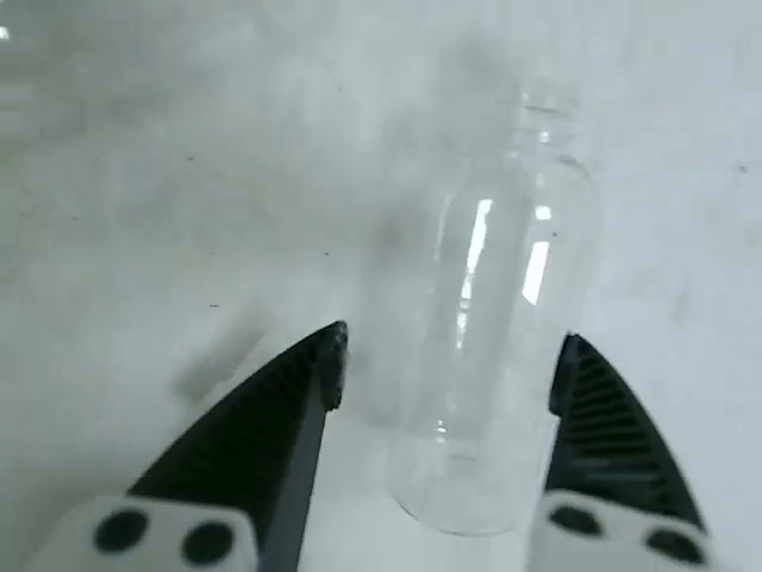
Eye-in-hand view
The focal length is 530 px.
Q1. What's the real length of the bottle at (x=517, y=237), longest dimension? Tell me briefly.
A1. About 15.2 cm, I think.

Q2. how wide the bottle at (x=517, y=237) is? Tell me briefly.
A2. Just about 4.6 cm.

